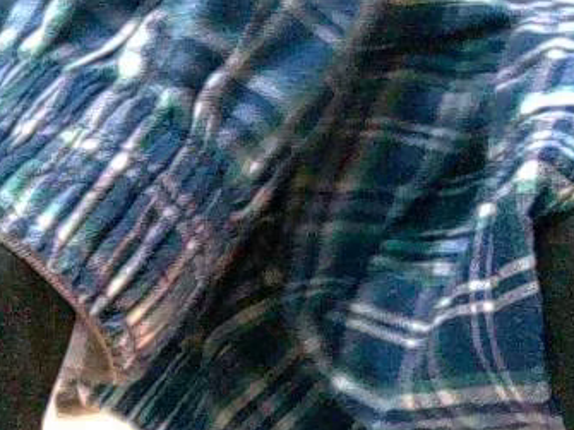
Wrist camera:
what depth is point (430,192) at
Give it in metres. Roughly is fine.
0.12 metres
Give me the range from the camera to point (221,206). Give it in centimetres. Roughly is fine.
10 centimetres
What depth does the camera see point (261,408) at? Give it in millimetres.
132 millimetres
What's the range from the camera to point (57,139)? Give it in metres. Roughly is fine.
0.08 metres
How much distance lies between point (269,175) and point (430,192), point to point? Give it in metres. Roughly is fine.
0.03 metres
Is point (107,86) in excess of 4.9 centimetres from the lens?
yes
